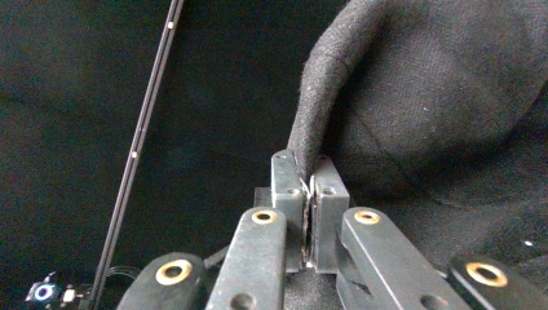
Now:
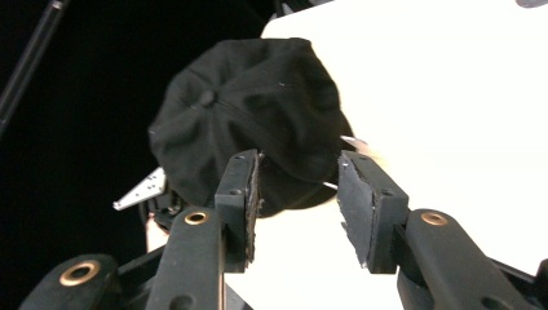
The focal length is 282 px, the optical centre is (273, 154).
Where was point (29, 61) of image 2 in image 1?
[155, 77]
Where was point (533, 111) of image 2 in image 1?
out of view
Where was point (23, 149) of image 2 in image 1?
[159, 150]
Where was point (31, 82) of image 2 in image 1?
[158, 94]
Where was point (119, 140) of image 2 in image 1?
[227, 135]
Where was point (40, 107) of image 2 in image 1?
[166, 115]
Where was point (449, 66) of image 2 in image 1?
out of view
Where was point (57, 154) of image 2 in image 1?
[182, 152]
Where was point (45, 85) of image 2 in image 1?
[168, 95]
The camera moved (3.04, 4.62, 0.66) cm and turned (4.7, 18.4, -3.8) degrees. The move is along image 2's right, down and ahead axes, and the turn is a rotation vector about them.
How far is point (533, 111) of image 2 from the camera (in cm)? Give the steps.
Same point in image 1: out of view, so can't triangulate
Estimated depth ≈ 29.0 cm
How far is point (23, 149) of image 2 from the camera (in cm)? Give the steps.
Same point in image 1: (159, 150)
Lens distortion: small
Without the rotation = (159, 150) rotated by (-4.7, -18.4, 3.8) degrees = (33, 162)
Shift in y = 162 - 149 = 13 px
Pixels from centre = 162 - 154 = 8 px
Depth = (focal length × move down - pixels from centre × move ahead) / shift = (282 × 4.62 - 8 × 0.66) / 13 = (1302.84 - 5.28) / 13 = 1297.56 / 13 = 99.8 cm
